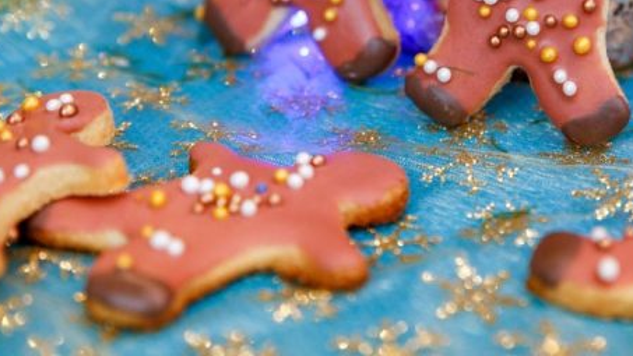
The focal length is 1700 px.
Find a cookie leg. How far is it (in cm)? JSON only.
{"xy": [453, 83], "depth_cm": 45.2}
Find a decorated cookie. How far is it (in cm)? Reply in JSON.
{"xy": [225, 231], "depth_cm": 39.4}
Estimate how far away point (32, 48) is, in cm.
50.7
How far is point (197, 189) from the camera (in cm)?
40.3
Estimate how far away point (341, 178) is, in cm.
41.2
